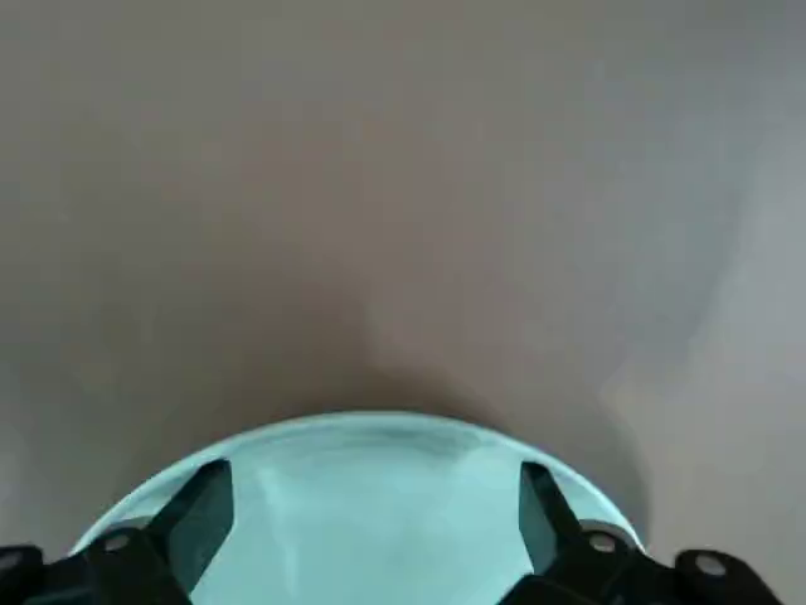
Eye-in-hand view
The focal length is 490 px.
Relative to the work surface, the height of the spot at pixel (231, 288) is 0 mm.
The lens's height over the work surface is 129 mm.
